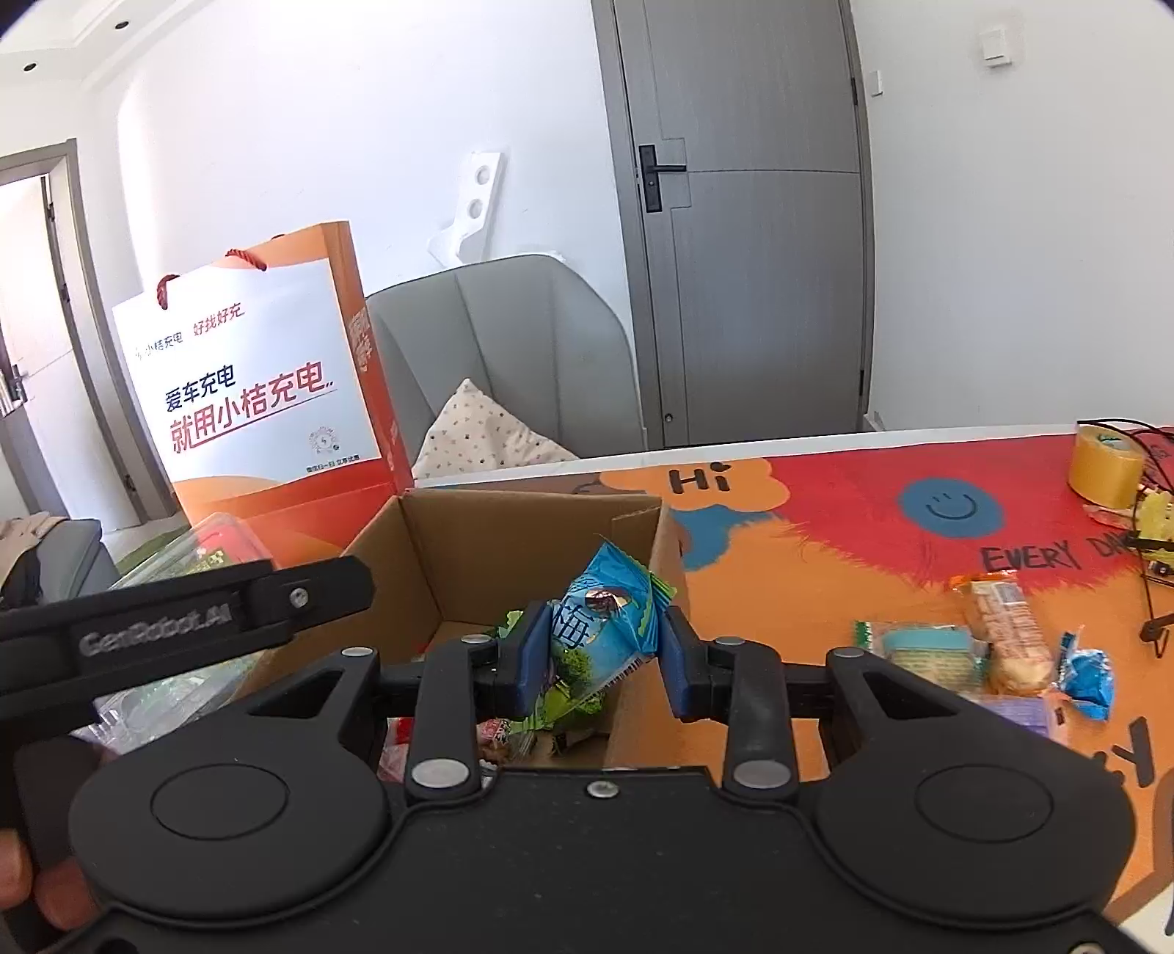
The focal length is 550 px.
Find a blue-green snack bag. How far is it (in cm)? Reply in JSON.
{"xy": [605, 630], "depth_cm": 12.9}
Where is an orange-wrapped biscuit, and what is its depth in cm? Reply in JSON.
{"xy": [1000, 617], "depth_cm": 24.6}
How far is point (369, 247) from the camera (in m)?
1.696
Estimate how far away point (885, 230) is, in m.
1.488
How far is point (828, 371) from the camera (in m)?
1.877
